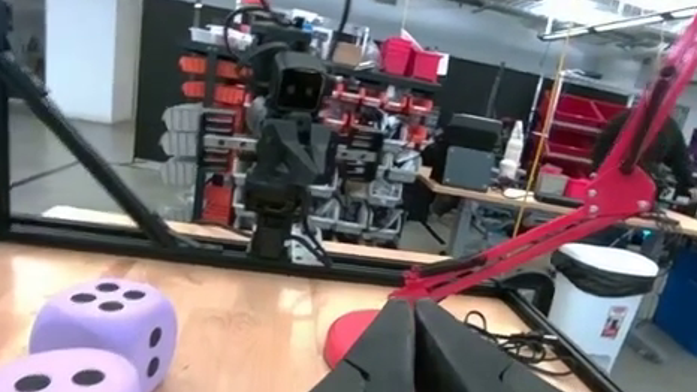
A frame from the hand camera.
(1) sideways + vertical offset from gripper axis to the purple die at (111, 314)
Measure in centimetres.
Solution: Left: 20 centimetres, then down: 12 centimetres.
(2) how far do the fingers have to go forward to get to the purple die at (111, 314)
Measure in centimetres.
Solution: 22 centimetres.
